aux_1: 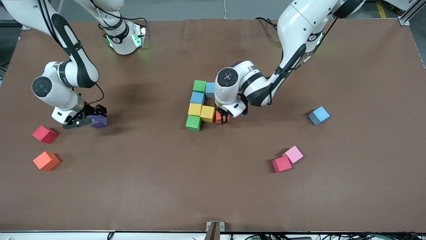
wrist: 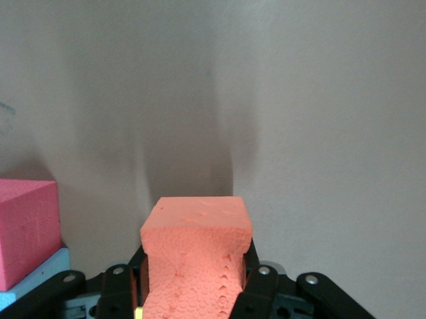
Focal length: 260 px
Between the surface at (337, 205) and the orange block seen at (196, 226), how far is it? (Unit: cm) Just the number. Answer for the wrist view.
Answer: 13.7
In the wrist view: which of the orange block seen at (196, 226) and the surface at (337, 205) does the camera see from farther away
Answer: surface at (337, 205)
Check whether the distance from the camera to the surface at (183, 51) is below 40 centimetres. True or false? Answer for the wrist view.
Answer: true
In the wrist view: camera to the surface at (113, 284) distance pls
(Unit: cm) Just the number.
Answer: 10.4
